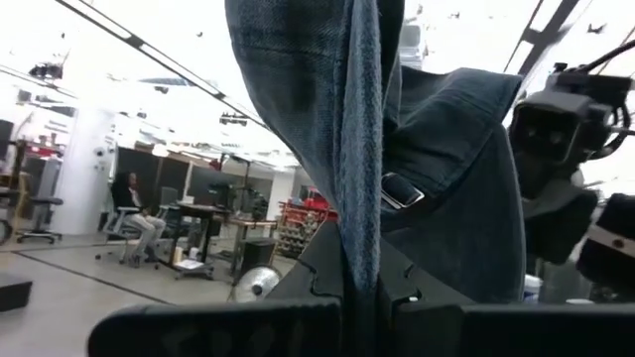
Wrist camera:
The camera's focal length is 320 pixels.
Question: Depth estimate for the spot at column 275, row 59, please. (Unit: metres) Number only.
Answer: 0.11

Question: How far from the camera would you say the spot at column 45, row 211 is in metres? Number only.
Answer: 4.83

Question: How far is the spot at column 275, row 59 to the spot at column 64, row 299 in metres? Number only.
Answer: 3.84

Question: Tell me if the spot at column 86, row 232 is nearer to the camera than 8m.
Answer: yes

Question: Which is the more faraway one, the spot at column 14, row 101 or the spot at column 59, row 277?
Answer: spot at column 14, row 101

Question: Is the spot at column 64, row 299 or the spot at column 329, row 96 the nearer one?
Answer: spot at column 329, row 96

